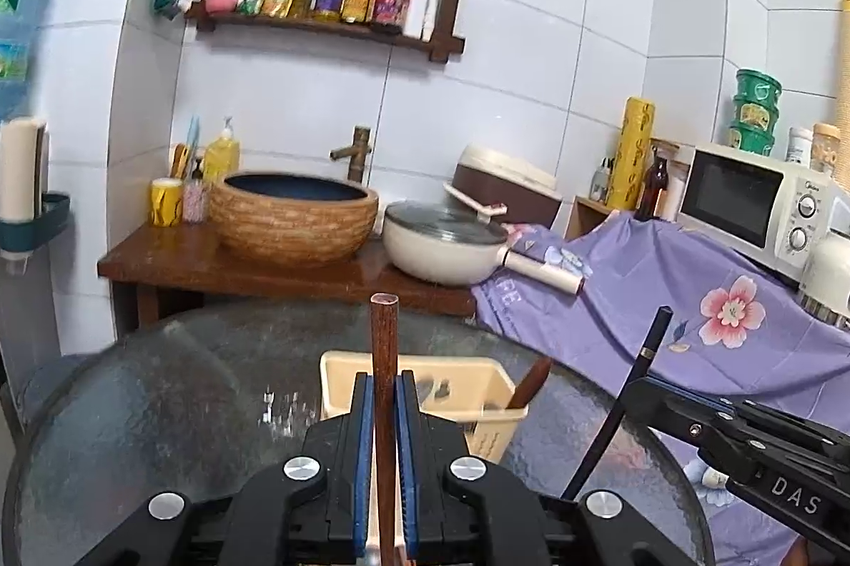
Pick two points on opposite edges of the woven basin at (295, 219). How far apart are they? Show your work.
Actual span ≈ 37.1 cm
Edges: (205, 211), (373, 227)
Span in pixels = sqrt((373 - 205)^2 + (227 - 211)^2) = 169 px
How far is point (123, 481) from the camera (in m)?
0.323
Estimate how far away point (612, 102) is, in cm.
128.0
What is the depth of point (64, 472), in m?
0.303
